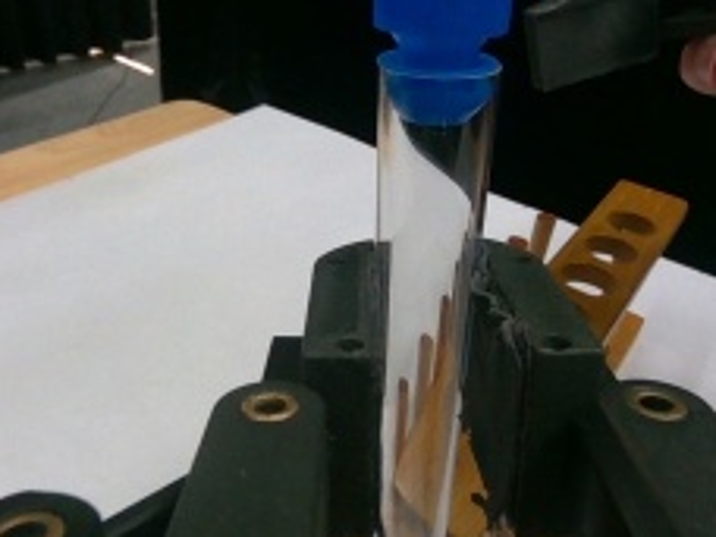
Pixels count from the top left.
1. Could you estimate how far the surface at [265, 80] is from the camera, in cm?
Approximately 139.0 cm.
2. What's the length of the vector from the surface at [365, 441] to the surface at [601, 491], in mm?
My estimate is 26 mm.
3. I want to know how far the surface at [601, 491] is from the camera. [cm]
Roughly 7.2 cm.
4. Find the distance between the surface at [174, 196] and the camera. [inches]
18.0 in, roughly.
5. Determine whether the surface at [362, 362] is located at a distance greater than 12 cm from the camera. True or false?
false
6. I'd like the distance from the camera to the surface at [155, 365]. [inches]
Estimated at 12.7 in.
